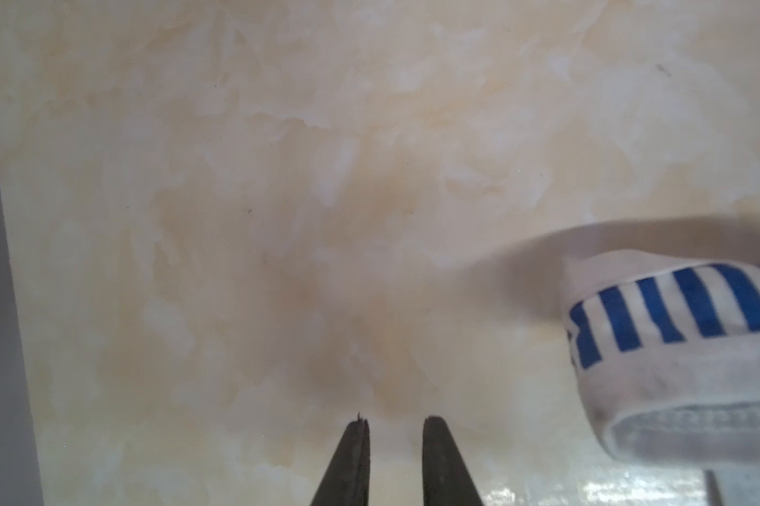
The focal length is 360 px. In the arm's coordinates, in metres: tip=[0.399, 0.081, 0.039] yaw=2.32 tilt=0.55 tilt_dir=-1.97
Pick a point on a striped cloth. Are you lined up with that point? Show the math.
Striped cloth: pixel (740, 367)
Going straight down, the gripper lands at: (405, 407)
Offset right in the picture ≈ 0.081 m
Offset up in the picture ≈ 0.023 m
Picture right, in the arm's axes = (cos(yaw), sin(yaw)) = (cos(2.32), sin(2.32)) = (-0.681, 0.732)
Picture up, in the arm's axes = (-sin(yaw), cos(yaw)) = (-0.732, -0.681)
Move = offset right × picture right + offset up × picture up = 0.081 × (-0.681, 0.732) + 0.023 × (-0.732, -0.681) = (-0.072, 0.044) m
New position = tip + move = (0.399, 0.081) + (-0.072, 0.044) = (0.327, 0.125) m
Distance to move = √((-0.072)² + 0.044²) = 0.084 m
Lined up (within 0.02 m)? 0.084 ≥ 0.02, so no
